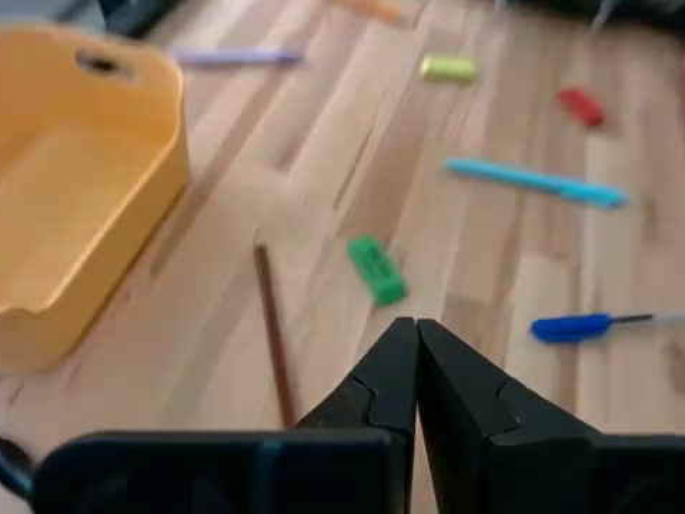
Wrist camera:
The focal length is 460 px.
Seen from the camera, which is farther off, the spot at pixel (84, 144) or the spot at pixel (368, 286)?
The spot at pixel (84, 144).
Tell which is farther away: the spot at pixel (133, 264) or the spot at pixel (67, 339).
The spot at pixel (133, 264).
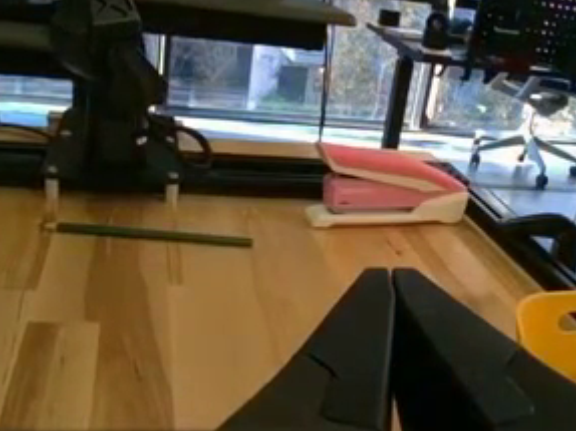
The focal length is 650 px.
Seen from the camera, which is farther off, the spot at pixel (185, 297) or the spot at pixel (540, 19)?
The spot at pixel (540, 19).
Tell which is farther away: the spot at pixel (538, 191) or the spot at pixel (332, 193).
The spot at pixel (538, 191).
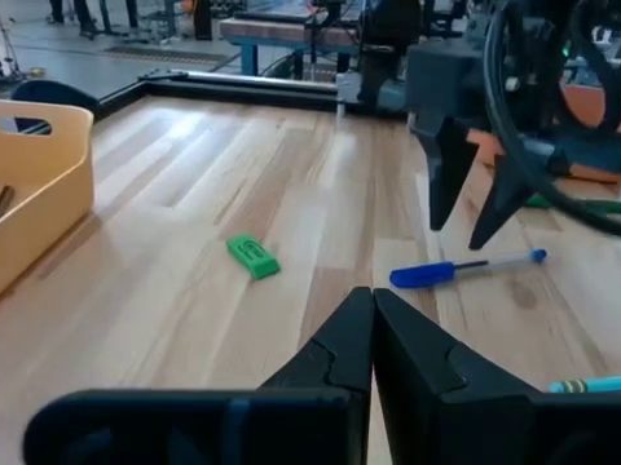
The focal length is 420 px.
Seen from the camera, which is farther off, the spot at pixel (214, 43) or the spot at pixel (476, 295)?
The spot at pixel (214, 43).
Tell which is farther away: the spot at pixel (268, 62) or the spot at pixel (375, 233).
The spot at pixel (268, 62).
